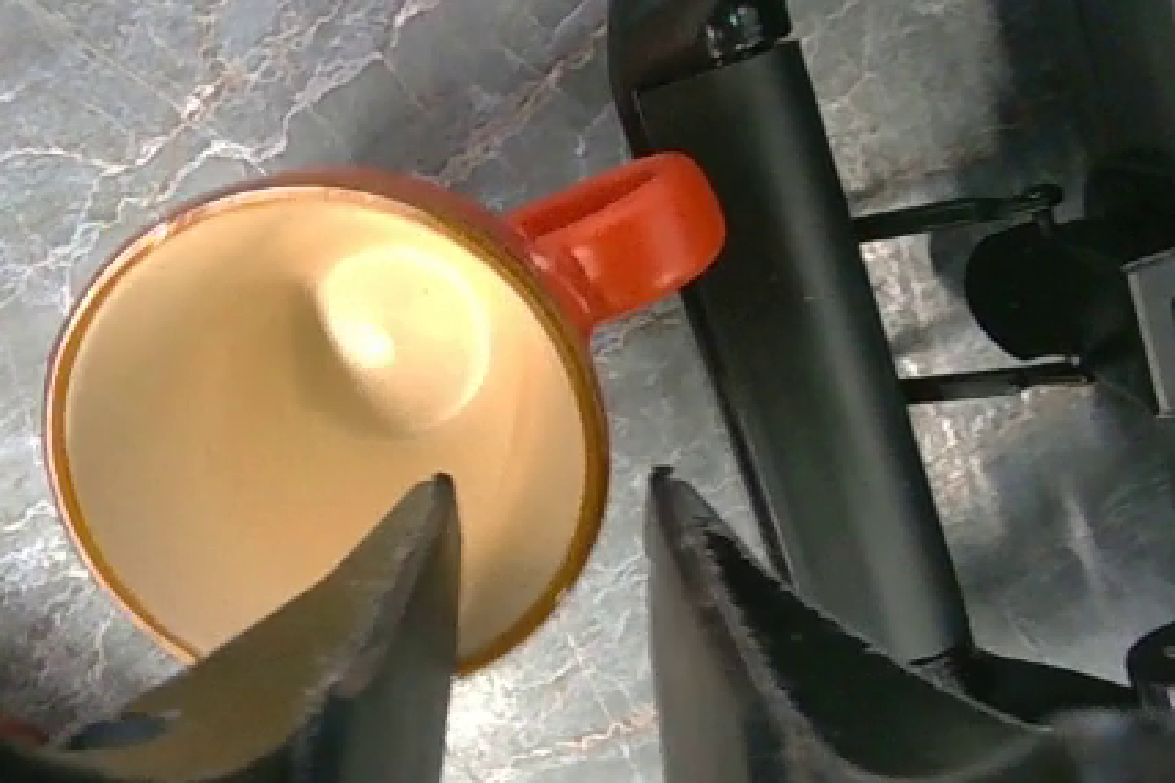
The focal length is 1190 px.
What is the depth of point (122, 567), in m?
0.14
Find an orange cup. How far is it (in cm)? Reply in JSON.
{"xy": [325, 342], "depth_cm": 15.5}
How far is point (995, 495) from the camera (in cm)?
18.7
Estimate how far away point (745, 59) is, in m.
0.15
